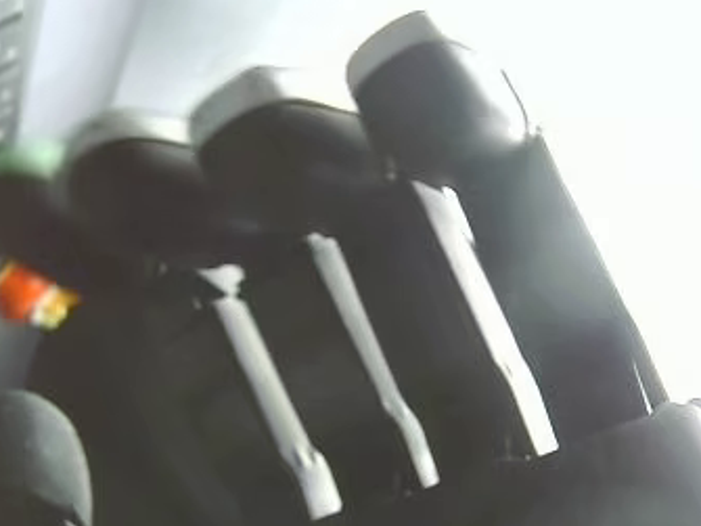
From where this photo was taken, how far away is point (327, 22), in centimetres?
39.2

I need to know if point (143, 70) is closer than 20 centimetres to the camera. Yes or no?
No.

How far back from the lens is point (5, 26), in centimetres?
20.9

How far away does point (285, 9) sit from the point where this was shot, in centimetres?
39.3

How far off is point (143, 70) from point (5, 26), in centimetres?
23.0

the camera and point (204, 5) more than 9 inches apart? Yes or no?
Yes.

